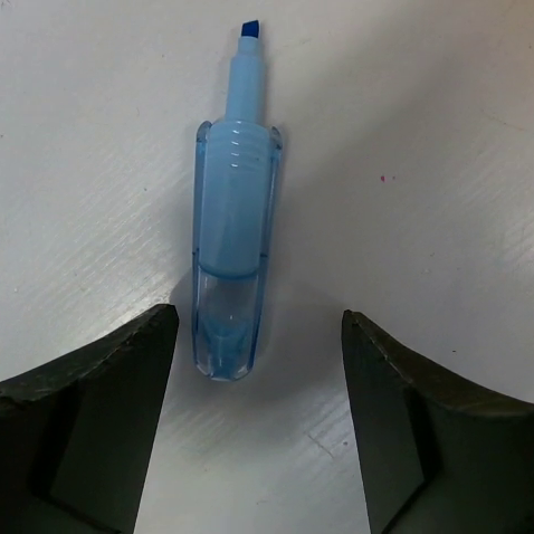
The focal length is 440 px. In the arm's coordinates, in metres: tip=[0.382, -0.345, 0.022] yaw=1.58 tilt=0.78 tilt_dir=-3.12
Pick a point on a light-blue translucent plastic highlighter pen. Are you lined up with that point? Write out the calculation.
Light-blue translucent plastic highlighter pen: pixel (237, 151)
Where the gripper would land if lowered straight down: (255, 318)
Gap right in the image ~ -0.005 m
Gap up in the image ~ 0.054 m
Image right, in the arm's axes = (cos(yaw), sin(yaw)) = (cos(1.58), sin(1.58)) = (-0.009, 1.000)
Image up, in the arm's axes = (-sin(yaw), cos(yaw)) = (-1.000, -0.009)
Move = gap right * image right + gap up * image up = -0.005 * (-0.009, 1.000) + 0.054 * (-1.000, -0.009) = (-0.054, -0.005) m
Goal = tip + move = (0.382, -0.345) + (-0.054, -0.005) = (0.328, -0.350) m
Distance to move = sqrt((-0.054)**2 + (-0.005)**2) = 0.054 m
Lined up (within 0.02 m)? 0.054 >= 0.02, so no
